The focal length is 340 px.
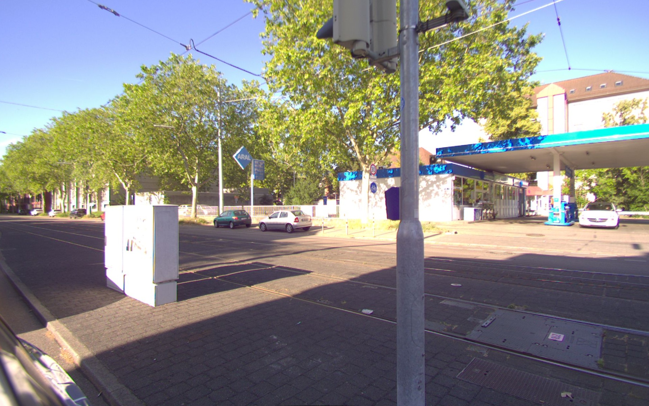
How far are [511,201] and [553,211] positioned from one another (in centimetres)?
1102

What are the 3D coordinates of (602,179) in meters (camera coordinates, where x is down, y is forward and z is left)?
(-2.37, 37.26, -31.26)

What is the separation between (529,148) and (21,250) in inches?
961

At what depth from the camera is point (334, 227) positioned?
74.0 feet

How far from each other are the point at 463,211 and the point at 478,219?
1080mm

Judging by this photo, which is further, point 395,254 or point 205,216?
point 205,216

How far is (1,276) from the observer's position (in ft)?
24.7

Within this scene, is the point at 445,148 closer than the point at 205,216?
Yes

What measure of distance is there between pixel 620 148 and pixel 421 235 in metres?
13.8

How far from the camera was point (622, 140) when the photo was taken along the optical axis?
17.6 metres

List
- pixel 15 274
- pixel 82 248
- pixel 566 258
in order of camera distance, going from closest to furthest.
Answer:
1. pixel 15 274
2. pixel 566 258
3. pixel 82 248

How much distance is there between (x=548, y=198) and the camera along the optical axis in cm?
4684

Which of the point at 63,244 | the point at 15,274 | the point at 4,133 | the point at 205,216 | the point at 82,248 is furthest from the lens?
the point at 205,216

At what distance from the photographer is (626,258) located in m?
9.49

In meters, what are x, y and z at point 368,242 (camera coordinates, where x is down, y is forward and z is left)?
(1.75, 15.02, -2.20)

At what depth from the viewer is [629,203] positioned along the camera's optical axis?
1654 inches

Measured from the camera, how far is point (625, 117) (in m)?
43.4

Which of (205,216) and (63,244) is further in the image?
(205,216)

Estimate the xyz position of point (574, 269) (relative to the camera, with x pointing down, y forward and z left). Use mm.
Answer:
(1394, 7194, -5444)

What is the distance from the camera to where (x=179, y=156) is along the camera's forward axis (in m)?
34.7

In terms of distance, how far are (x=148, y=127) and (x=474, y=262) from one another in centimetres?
2806

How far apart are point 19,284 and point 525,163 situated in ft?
99.4

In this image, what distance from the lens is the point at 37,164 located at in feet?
192
